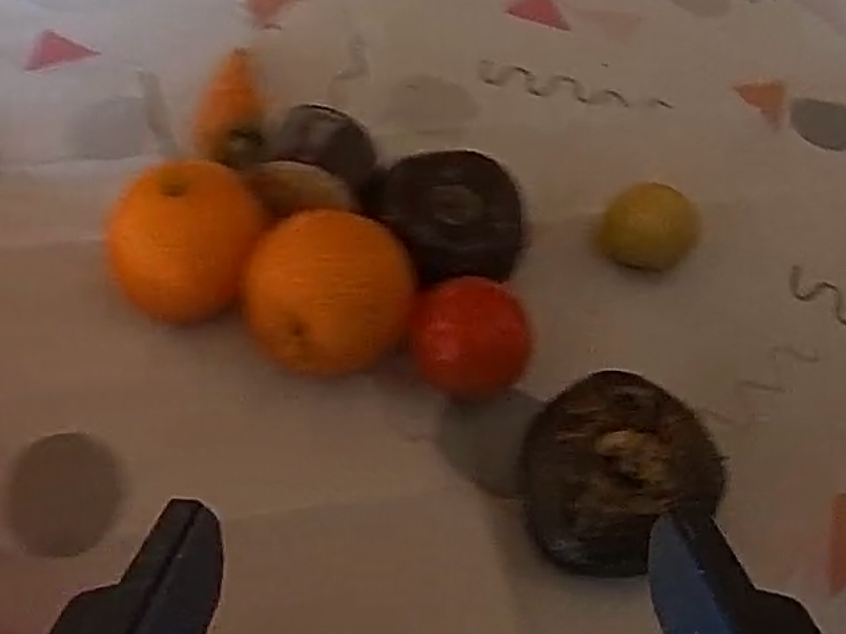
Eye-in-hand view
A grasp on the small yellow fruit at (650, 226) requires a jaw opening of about 1.1 inches.
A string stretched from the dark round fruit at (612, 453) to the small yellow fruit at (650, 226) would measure 3.0 inches.
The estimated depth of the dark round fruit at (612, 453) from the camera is 6.6 inches.
